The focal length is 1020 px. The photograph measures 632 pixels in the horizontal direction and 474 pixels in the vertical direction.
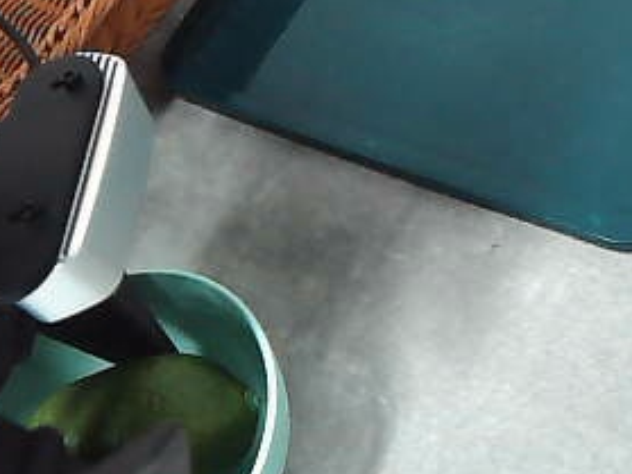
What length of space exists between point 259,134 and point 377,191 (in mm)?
69

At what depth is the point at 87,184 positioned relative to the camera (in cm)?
25.9

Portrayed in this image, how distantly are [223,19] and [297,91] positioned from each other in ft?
0.22

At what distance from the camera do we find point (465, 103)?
44.4 centimetres

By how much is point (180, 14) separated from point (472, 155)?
18.7 centimetres

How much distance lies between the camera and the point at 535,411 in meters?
0.38

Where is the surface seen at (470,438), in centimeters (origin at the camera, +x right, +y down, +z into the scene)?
(5.8, 7.6, 38.1)

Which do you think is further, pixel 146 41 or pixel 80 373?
pixel 146 41

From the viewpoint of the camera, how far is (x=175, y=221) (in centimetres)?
47.4

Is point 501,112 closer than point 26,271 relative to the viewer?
No

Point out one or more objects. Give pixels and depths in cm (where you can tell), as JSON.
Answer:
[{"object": "bowl", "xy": [263, 452], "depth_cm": 34.6}, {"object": "avocado", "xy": [155, 411]}, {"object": "dark teal tray", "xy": [483, 44], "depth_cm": 45.5}]

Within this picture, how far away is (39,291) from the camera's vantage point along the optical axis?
253mm

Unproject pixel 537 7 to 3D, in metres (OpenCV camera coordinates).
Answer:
(0.100, -0.104, 0.453)

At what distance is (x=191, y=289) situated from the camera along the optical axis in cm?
38.5

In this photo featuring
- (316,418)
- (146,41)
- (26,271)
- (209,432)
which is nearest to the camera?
(26,271)

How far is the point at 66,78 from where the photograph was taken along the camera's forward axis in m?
0.28

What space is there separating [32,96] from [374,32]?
0.23 m

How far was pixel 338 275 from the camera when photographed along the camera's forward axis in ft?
1.42
